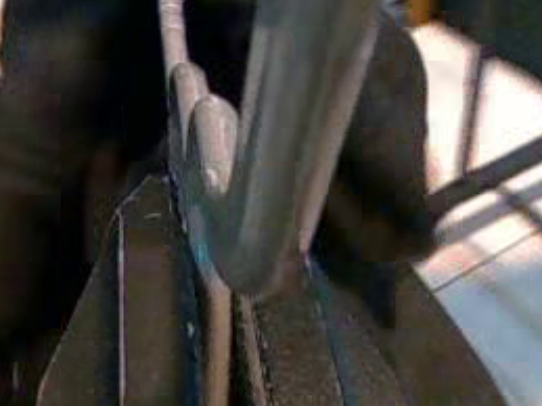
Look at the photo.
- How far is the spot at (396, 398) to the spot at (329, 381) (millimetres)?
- 6 mm
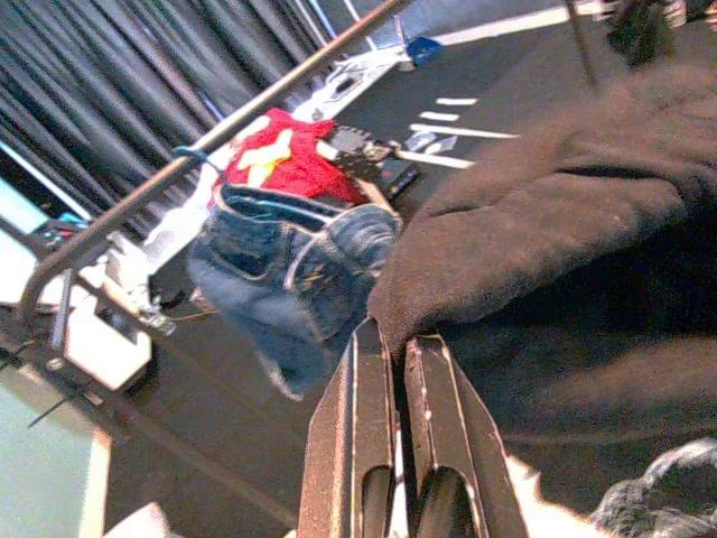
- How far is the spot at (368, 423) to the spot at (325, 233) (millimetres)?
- 384 mm
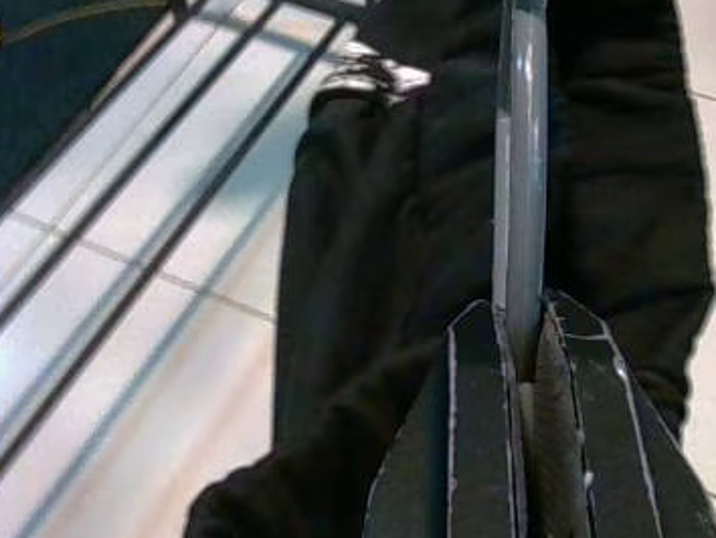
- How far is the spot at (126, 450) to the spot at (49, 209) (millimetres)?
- 337 mm
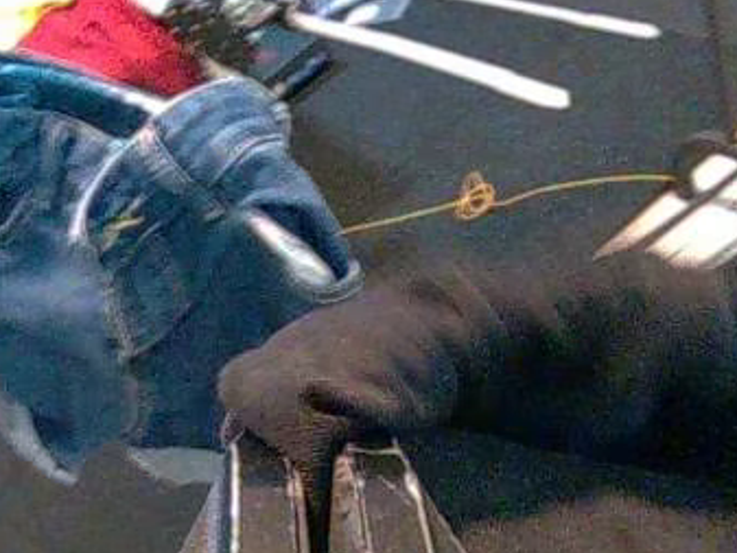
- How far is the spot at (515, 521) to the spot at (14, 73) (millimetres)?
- 397 mm
